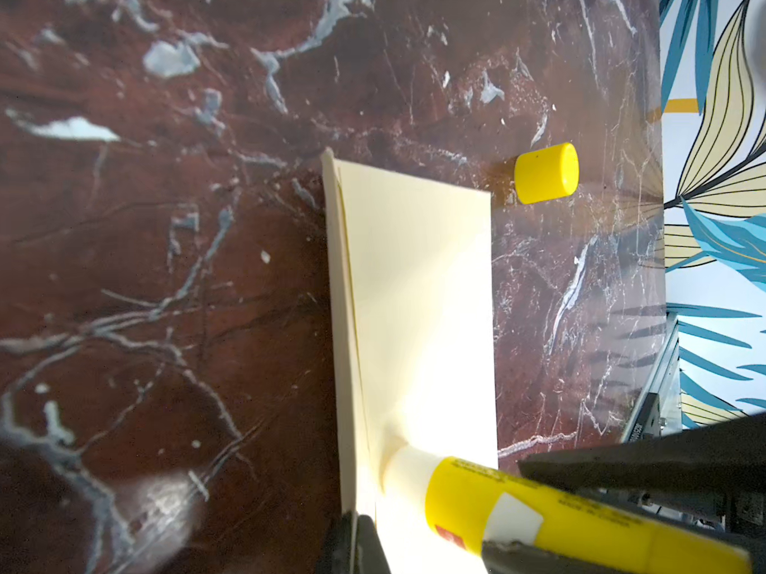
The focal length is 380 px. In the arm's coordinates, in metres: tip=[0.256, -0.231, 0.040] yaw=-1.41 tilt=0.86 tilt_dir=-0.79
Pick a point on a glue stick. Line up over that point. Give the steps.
Glue stick: at (479, 503)
Spot straight below the gripper: (292, 495)
Error right in the picture ≈ 0.036 m
Error up in the picture ≈ 0.000 m
Picture right, in the arm's axes = (cos(yaw), sin(yaw)) = (cos(-1.41), sin(-1.41)) = (0.160, -0.987)
Picture up, in the arm's axes = (-sin(yaw), cos(yaw)) = (0.987, 0.160)
Move = error right * picture right + error up * picture up = 0.036 * (0.160, -0.987) + 0.000 * (0.987, 0.160) = (0.006, -0.036) m
Target = tip + move = (0.256, -0.231) + (0.006, -0.036) = (0.262, -0.267) m
Length of the move = sqrt(0.006^2 + (-0.036)^2) = 0.036 m
Lined up already (within 0.02 m)? 0.036 >= 0.02, so no
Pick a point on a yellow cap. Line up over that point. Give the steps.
Yellow cap: at (546, 169)
Spot straight below the gripper: (292, 495)
Error right in the picture ≈ 0.145 m
Error up in the picture ≈ 0.121 m
Picture right, in the arm's axes = (cos(yaw), sin(yaw)) = (cos(-1.41), sin(-1.41)) = (0.160, -0.987)
Picture up, in the arm's axes = (-sin(yaw), cos(yaw)) = (0.987, 0.160)
Move = error right * picture right + error up * picture up = 0.145 * (0.160, -0.987) + 0.121 * (0.987, 0.160) = (0.143, -0.124) m
Target = tip + move = (0.256, -0.231) + (0.143, -0.124) = (0.399, -0.355) m
Length of the move = sqrt(0.143^2 + (-0.124)^2) = 0.189 m
Lined up already (within 0.02 m)? 0.189 >= 0.02, so no
